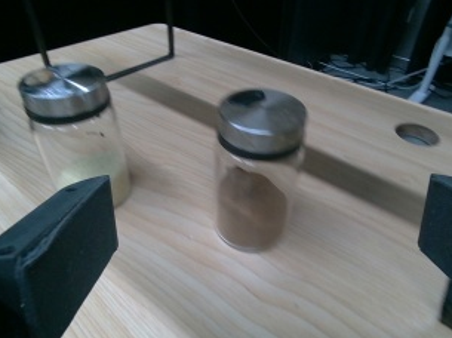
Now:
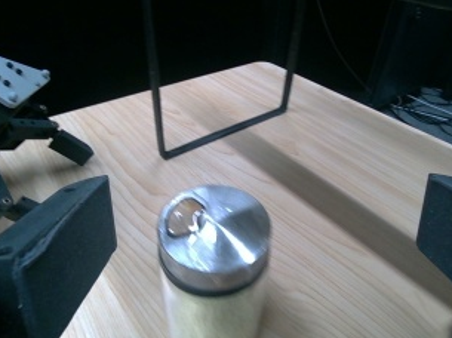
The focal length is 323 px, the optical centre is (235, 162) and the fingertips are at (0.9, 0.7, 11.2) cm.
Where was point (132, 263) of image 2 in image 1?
[30, 165]
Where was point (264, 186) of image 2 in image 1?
[148, 107]
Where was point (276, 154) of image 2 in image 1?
[161, 86]
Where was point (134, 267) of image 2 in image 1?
[31, 167]
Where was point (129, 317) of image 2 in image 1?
[27, 196]
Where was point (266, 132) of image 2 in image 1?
[153, 73]
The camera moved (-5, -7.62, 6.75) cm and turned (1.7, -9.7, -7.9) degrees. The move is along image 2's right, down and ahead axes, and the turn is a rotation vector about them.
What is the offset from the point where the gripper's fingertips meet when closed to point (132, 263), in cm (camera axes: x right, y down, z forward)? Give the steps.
Match in image 1: (30, 165)
Lens distortion: small
With the camera's turn undone = (30, 165) rotated by (-1.7, 9.7, 7.9) degrees = (101, 152)
Disparity in y = 152 - 263 = -111 px
Pixels from centre = 152 - 162 = -10 px
Depth = (focal length * move down - pixels from centre * move ahead) / disparity = (323 * (-7.62) - (-10) * 6.75) / (-111) = (-2461.26 - (-67.5)) / (-111) = -2393.76 / (-111) = 21.6 cm
Right of the camera = (x - centre x) * depth / focal length = (132 - 235) * 21.6 / 323 = -6.9 cm
Down from the camera = (y - centre y) * depth / focal length = (263 - 162) * 21.6 / 323 = 6.8 cm
Offset = (right, down, depth) - fingertips = (-6.9, 6.8, 21.6) - (0.9, 0.7, 11.2) = (-7.8, 6.1, 10.4) cm
Would the fingertips close on that exact spot? no
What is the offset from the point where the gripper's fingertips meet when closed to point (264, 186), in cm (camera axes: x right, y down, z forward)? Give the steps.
Match in image 1: (148, 107)
Lens distortion: small
With the camera's turn undone = (148, 107) rotated by (-1.7, 9.7, 7.9) degrees = (212, 111)
Disparity in y = 111 - 186 = -75 px
Pixels from centre = 111 - 162 = -51 px
Depth = (focal length * move down - pixels from centre * move ahead) / disparity = (323 * (-7.62) - (-51) * 6.75) / (-75) = (-2461.26 - (-344.25)) / (-75) = -2117.01 / (-75) = 28.2 cm
Right of the camera = (x - centre x) * depth / focal length = (264 - 235) * 28.2 / 323 = 2.5 cm
Down from the camera = (y - centre y) * depth / focal length = (186 - 162) * 28.2 / 323 = 2.1 cm
Offset = (right, down, depth) - fingertips = (2.5, 2.1, 28.2) - (0.9, 0.7, 11.2) = (1.6, 1.4, 17.0) cm
Would the fingertips close on that exact spot? no
